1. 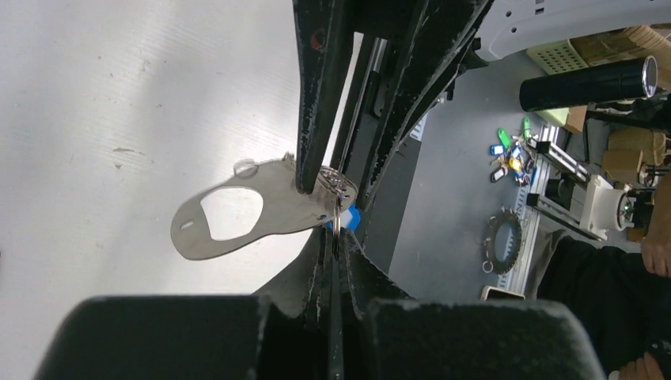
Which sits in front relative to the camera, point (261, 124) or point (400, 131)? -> point (400, 131)
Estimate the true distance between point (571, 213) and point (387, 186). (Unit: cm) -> 64.5
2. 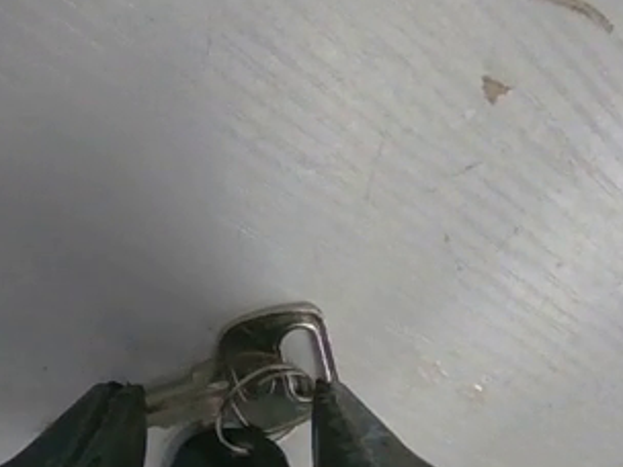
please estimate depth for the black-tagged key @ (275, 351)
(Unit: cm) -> 15.4
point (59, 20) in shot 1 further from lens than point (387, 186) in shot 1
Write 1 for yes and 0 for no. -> 0
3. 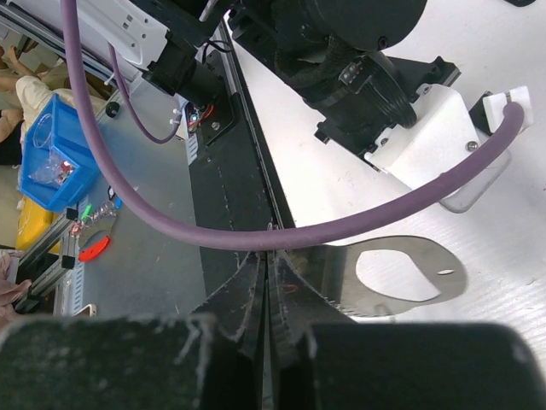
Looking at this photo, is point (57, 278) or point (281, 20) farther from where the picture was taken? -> point (57, 278)
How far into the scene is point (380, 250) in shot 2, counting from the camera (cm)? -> 15.2
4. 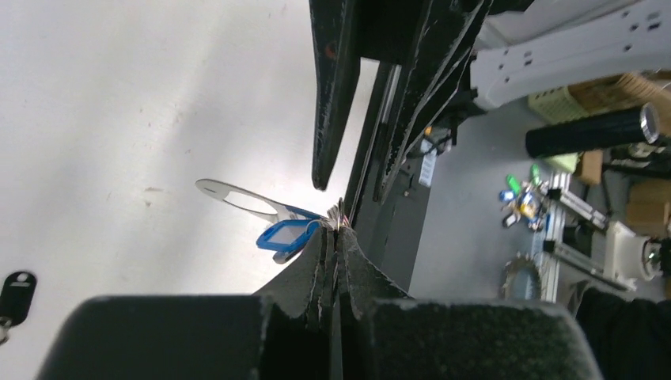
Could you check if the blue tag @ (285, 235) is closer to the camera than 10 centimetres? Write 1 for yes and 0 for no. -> 0
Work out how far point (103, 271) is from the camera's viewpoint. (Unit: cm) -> 33.9
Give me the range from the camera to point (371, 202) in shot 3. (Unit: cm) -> 37.4
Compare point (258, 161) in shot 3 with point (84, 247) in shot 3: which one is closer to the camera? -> point (258, 161) in shot 3
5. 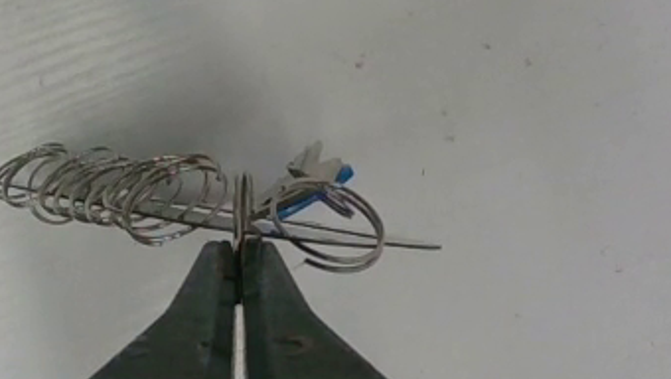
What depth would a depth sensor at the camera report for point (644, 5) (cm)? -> 32.4
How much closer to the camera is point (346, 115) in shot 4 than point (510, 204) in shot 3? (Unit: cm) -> 13.2
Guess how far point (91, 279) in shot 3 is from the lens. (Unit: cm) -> 69.6
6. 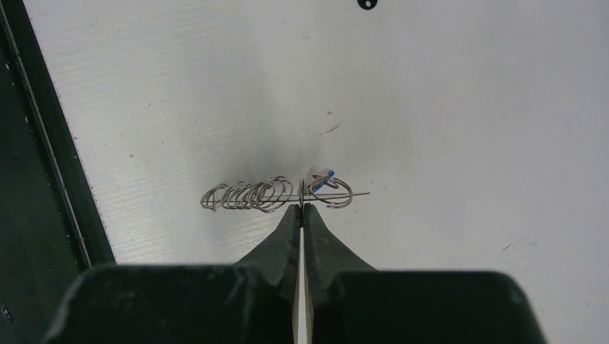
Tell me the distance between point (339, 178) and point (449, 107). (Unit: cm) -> 15.1
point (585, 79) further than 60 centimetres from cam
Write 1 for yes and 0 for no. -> 0
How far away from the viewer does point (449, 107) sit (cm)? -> 34.6
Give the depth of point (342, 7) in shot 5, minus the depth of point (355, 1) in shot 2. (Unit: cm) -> 16.5
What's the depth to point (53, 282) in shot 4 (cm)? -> 31.7
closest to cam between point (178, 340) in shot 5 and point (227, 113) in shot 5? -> point (178, 340) in shot 5
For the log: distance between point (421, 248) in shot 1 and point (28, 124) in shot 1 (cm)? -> 52.7
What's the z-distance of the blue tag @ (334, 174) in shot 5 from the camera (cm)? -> 29.9
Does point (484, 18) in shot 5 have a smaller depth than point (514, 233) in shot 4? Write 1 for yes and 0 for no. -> 1
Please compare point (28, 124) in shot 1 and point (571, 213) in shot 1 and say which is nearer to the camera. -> point (28, 124) in shot 1
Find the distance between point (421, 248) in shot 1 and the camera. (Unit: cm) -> 58.9
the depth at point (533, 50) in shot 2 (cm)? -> 14.3
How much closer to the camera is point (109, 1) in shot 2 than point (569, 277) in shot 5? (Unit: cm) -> 20.2
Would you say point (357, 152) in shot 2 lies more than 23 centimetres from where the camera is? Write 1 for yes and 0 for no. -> 0
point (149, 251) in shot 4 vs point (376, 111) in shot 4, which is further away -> point (376, 111) in shot 4
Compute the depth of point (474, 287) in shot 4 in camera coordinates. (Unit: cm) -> 63.5
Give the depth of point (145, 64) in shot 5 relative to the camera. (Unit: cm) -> 28.2
